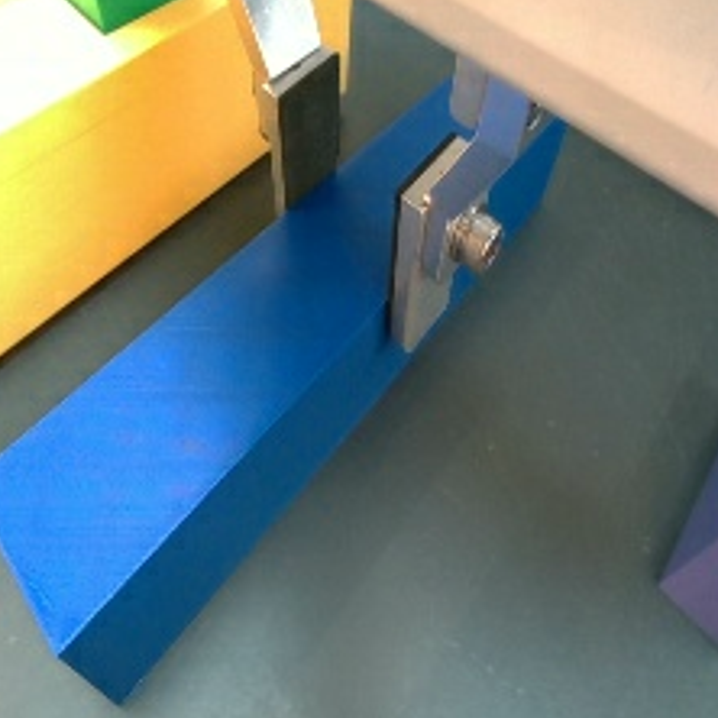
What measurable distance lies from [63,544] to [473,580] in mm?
101

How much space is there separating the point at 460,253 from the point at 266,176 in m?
0.107

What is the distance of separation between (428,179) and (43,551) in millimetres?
108

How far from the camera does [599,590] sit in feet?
0.457

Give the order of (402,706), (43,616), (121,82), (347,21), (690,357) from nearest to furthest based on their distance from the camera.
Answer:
(43,616) → (402,706) → (121,82) → (690,357) → (347,21)

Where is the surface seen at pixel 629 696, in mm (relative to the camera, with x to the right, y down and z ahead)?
(67, 63, 127)

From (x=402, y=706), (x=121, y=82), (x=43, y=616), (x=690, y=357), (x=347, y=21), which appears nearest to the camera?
(x=43, y=616)

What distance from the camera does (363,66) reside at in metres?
0.250

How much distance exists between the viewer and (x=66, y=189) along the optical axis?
14.5 centimetres

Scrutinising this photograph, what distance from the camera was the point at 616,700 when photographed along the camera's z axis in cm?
12.7

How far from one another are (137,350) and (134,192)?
55 mm

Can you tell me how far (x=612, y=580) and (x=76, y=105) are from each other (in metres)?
0.179

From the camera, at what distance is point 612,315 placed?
18.7 cm

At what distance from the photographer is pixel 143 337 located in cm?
13.2

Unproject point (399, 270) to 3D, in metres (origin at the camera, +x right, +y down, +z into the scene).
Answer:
(0.011, -0.018, 0.134)

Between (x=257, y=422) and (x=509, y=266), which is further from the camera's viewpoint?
(x=509, y=266)

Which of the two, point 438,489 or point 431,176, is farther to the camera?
point 438,489

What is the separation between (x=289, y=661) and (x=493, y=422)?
8.2 cm

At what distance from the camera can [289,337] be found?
0.446 feet

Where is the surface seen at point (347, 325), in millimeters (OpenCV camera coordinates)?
(-3, -7, 140)

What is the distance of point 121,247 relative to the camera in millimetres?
171

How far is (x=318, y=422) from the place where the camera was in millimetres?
143
